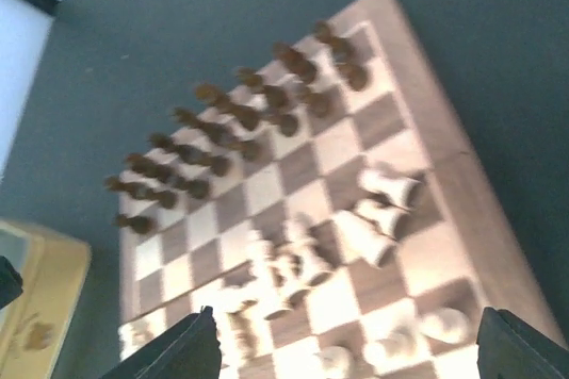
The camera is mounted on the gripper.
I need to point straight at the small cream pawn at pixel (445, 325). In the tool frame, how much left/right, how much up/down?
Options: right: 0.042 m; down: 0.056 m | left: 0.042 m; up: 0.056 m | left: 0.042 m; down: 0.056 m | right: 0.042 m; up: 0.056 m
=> right: 0.042 m; down: 0.056 m
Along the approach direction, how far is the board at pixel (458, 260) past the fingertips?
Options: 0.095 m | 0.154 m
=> 0.095 m
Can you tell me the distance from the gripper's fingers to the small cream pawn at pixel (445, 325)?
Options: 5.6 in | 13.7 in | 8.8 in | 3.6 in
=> 3.6 in
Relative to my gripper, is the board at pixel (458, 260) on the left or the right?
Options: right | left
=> right
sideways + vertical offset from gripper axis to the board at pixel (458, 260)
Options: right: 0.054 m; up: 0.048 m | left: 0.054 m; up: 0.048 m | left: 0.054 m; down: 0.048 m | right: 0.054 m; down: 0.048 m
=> right: 0.054 m; down: 0.048 m
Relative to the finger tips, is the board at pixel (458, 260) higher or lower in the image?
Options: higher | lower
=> higher
